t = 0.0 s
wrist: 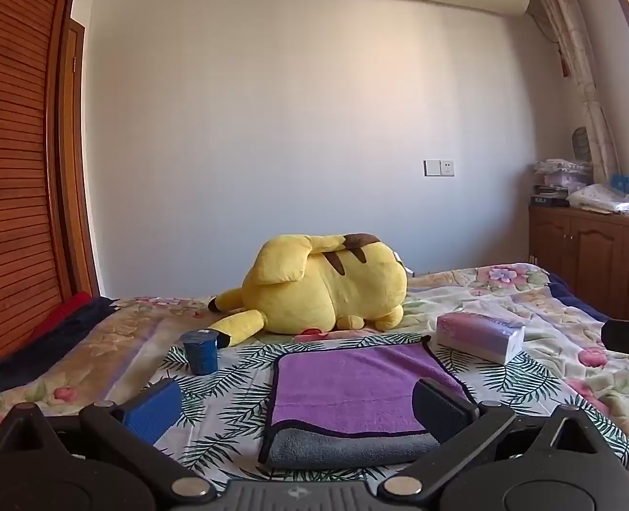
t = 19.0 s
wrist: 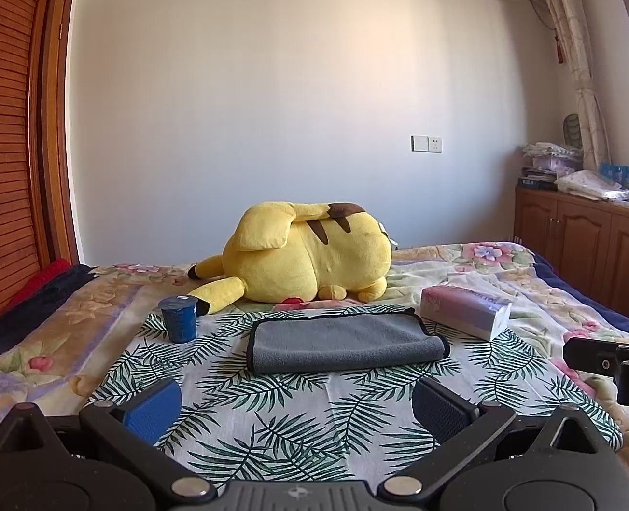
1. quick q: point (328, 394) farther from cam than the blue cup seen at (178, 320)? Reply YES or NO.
NO.
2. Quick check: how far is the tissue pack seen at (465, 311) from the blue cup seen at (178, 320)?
Approximately 0.5 m.
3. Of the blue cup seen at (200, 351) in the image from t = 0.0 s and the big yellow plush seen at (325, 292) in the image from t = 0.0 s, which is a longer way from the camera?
The big yellow plush.
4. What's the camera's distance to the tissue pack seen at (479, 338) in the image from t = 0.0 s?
Approximately 0.6 m.
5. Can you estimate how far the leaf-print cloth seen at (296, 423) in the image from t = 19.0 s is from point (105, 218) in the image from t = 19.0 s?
Approximately 1.8 m.
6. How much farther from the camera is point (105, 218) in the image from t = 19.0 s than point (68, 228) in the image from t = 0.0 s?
0.9 m.
